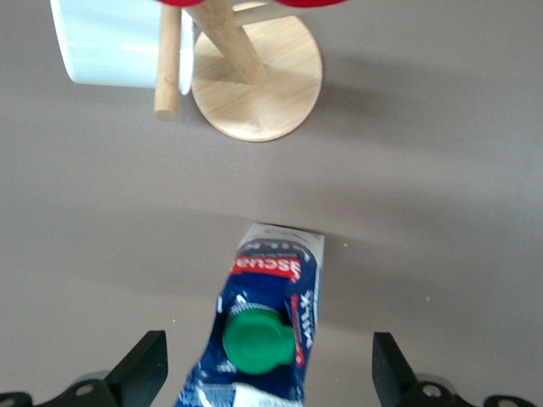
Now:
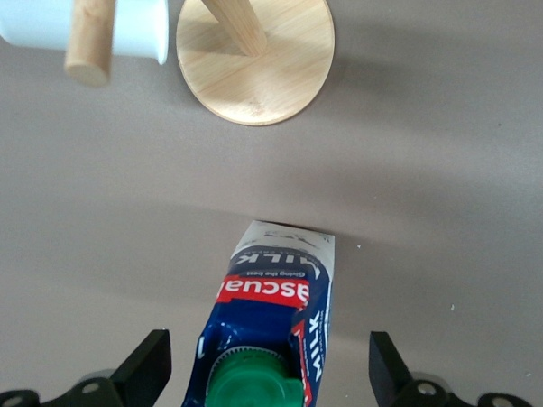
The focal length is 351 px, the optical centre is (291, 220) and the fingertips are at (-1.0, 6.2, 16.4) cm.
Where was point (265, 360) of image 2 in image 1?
[267, 312]
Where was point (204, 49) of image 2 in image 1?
[213, 78]
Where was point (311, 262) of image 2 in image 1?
[302, 249]
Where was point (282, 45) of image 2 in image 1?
[278, 75]
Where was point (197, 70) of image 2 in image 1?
[206, 96]
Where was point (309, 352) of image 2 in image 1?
[301, 323]
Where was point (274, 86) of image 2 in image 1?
[272, 108]
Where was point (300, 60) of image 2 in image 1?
[294, 87]
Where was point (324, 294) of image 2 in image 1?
[313, 277]
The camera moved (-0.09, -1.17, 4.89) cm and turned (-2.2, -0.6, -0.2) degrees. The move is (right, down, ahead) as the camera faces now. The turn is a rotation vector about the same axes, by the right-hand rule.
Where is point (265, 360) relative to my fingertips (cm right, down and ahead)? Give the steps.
In image 1: (267, 312)
Lens distortion: small
Corrected for the turn = (267, 312) rotated by (2.2, 0.6, 0.2) degrees = (271, 298)
Shift in y = 298 - 360 = -62 px
Pixels from centre = 298 - 220 = 78 px
Depth = (focal length * move down - pixels from centre * move ahead) / shift = (351 * (-1.17) - 78 * 4.89) / (-62) = (-410.67 - 381.42) / (-62) = -792.09 / (-62) = 12.8 cm
Right of the camera = (x - centre x) * depth / focal length = (265 - 291) * 12.8 / 351 = -0.9 cm
Down from the camera = (y - centre y) * depth / focal length = (360 - 220) * 12.8 / 351 = 5.1 cm
From the fingertips = (right, down, depth) - fingertips = (-0.9, 5.1, 12.8) - (-1.0, 6.2, 16.4) = (0.1, -1.1, -3.6) cm
Is that point where the fingertips would close? maybe
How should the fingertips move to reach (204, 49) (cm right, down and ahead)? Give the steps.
In image 1: (213, 78)
Lens distortion: small
Corrected for the turn = (213, 78) rotated by (2.2, 0.6, 0.2) degrees = (216, 62)
Shift in y = 62 - 49 = 13 px
Pixels from centre = 62 - 220 = -158 px
Depth = (focal length * move down - pixels from centre * move ahead) / shift = (351 * (-1.17) - (-158) * 4.89) / 13 = (-410.67 - (-772.62)) / 13 = 361.95 / 13 = 27.8 cm
Right of the camera ~ -7.0 cm
Down from the camera ~ -13.7 cm
From the fingertips = (right, down, depth) - fingertips = (-7.0, -13.7, 27.8) - (-1.0, 6.2, 16.4) = (-6.0, -19.9, 11.4) cm
Is that point where the fingertips would close? no
